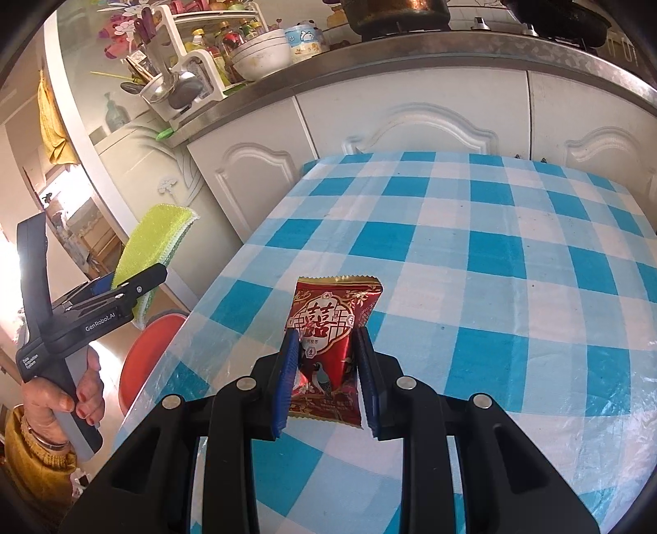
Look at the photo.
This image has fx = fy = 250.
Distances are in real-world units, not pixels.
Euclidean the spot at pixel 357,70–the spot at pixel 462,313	38.6 cm
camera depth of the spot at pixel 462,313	17.0 cm
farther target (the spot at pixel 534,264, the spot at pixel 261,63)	the spot at pixel 261,63
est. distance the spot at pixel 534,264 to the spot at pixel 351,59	37.3 cm
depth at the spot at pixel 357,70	30.9 cm
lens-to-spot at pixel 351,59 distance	28.8 cm
